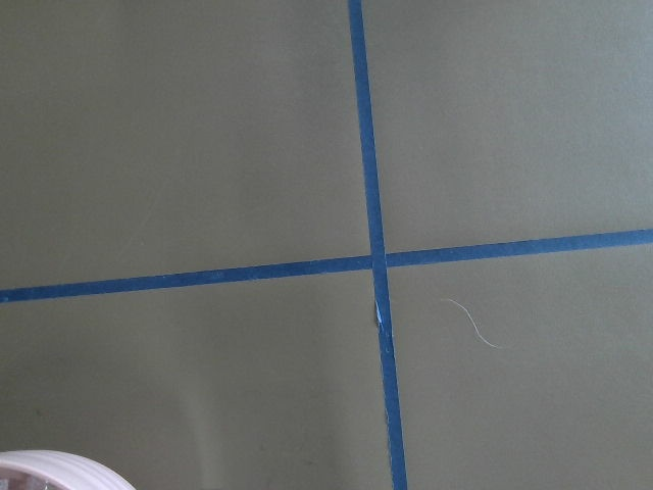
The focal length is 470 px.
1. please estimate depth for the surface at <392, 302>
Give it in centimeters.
about 34.2 centimeters
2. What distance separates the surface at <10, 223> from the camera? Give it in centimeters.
about 36.8 centimeters
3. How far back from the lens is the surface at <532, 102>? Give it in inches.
about 13.6 inches
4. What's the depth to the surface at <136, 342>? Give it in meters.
about 0.354 meters
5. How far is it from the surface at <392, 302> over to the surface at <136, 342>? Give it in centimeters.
about 19.3 centimeters
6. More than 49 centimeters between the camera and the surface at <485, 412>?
nope
